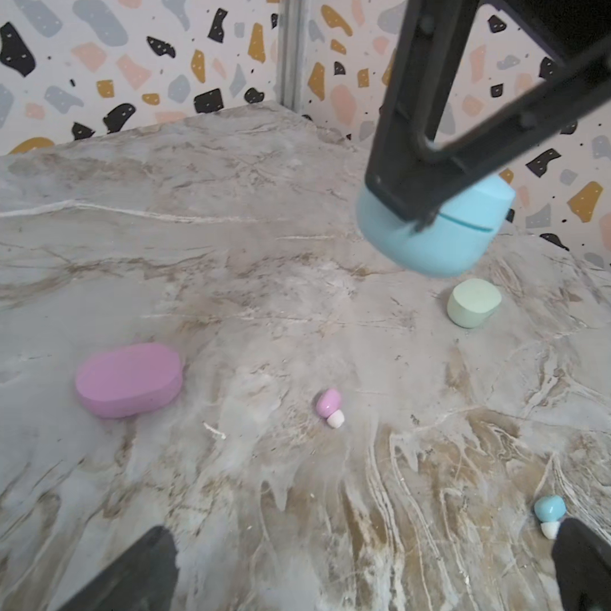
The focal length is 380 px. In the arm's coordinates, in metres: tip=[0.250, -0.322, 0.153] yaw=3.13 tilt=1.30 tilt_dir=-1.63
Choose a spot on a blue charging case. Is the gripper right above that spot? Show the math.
Blue charging case: pixel (439, 230)
Spot straight below the gripper: below the image
Gap right in the image ≈ 0.009 m
Gap up in the image ≈ 0.050 m
Image right, in the arm's axes = (cos(yaw), sin(yaw)) = (cos(3.13), sin(3.13)) = (-1.000, 0.012)
Image up, in the arm's axes = (-sin(yaw), cos(yaw)) = (-0.012, -1.000)
Move = gap right · image right + gap up · image up = 0.009 · (-1.000, 0.012) + 0.050 · (-0.012, -1.000) = (-0.010, -0.050) m
New position = tip + move = (0.250, -0.322) + (-0.010, -0.050) = (0.240, -0.372) m
Length of the move = √((-0.010)² + (-0.050)²) = 0.051 m
Lined up (within 0.02 m)? 0.051 ≥ 0.02, so no
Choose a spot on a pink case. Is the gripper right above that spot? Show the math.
Pink case: pixel (128, 378)
Spot straight below the gripper: below the image
Gap right in the image ≈ -0.127 m
Gap up in the image ≈ 0.127 m
Image right, in the arm's axes = (cos(yaw), sin(yaw)) = (cos(3.13), sin(3.13)) = (-1.000, 0.012)
Image up, in the arm's axes = (-sin(yaw), cos(yaw)) = (-0.012, -1.000)
Move = gap right · image right + gap up · image up = -0.127 · (-1.000, 0.012) + 0.127 · (-0.012, -1.000) = (0.125, -0.129) m
New position = tip + move = (0.250, -0.322) + (0.125, -0.129) = (0.375, -0.451) m
Length of the move = √(0.125² + (-0.129)²) = 0.180 m
Lined up (within 0.02 m)? 0.180 ≥ 0.02, so no
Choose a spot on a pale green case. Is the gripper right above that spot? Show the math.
Pale green case: pixel (473, 303)
Spot straight below the gripper: below the image
Gap right in the image ≈ 0.134 m
Gap up in the image ≈ 0.257 m
Image right, in the arm's axes = (cos(yaw), sin(yaw)) = (cos(3.13), sin(3.13)) = (-1.000, 0.012)
Image up, in the arm's axes = (-sin(yaw), cos(yaw)) = (-0.012, -1.000)
Move = gap right · image right + gap up · image up = 0.134 · (-1.000, 0.012) + 0.257 · (-0.012, -1.000) = (-0.137, -0.255) m
New position = tip + move = (0.250, -0.322) + (-0.137, -0.255) = (0.113, -0.577) m
Length of the move = √((-0.137)² + (-0.255)²) = 0.289 m
Lined up (within 0.02 m)? 0.289 ≥ 0.02, so no
